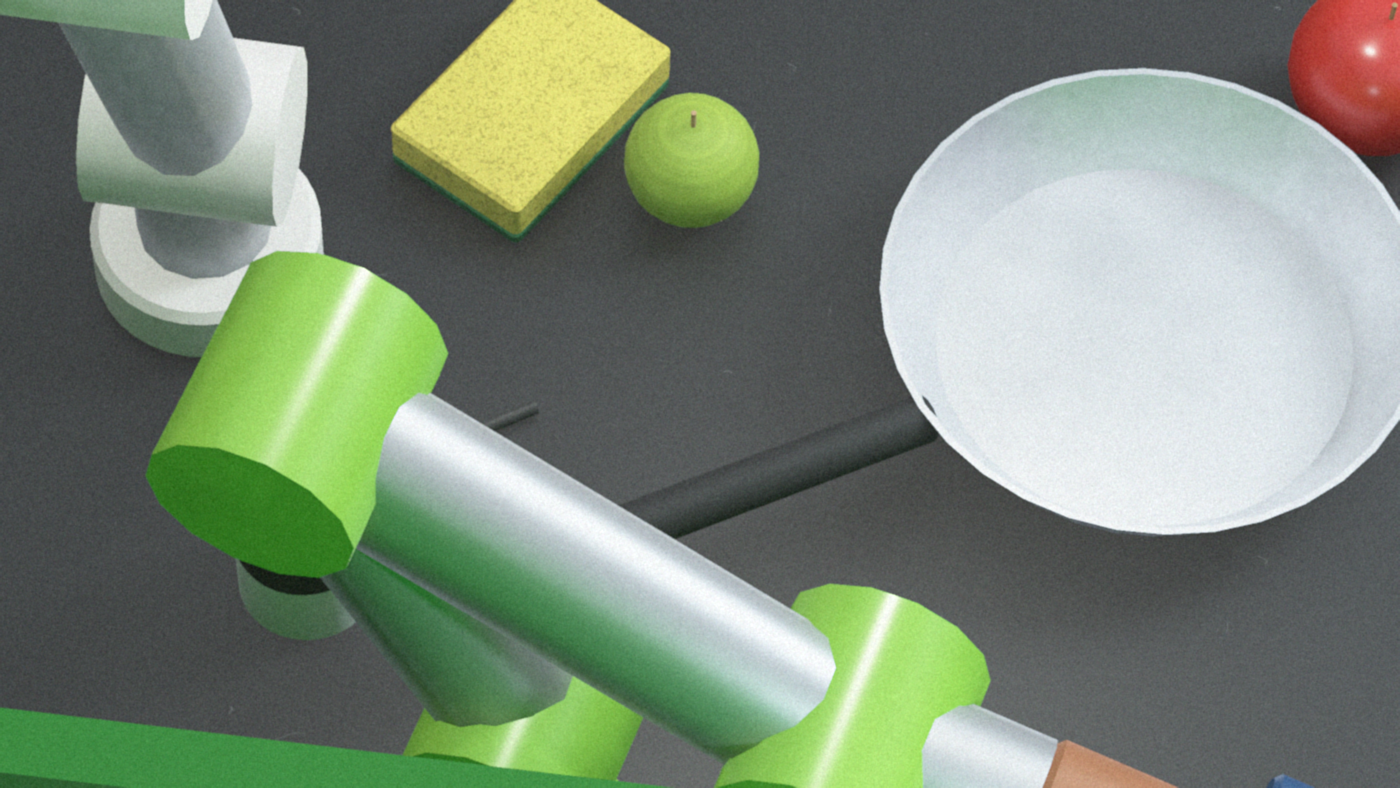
The pan at [1122, 313] sits two hundred ten centimetres from the camera.
From the viewpoint of this photo, the sponge at [530, 109] is two hundred twelve centimetres away.
From the viewpoint of this photo, the point at [961, 540] is two hundred four centimetres away.
The point at [921, 247] appears at a camera distance of two hundred nine centimetres.
Relative to the camera, the point at [1179, 258] sits at a depth of two hundred twelve centimetres.
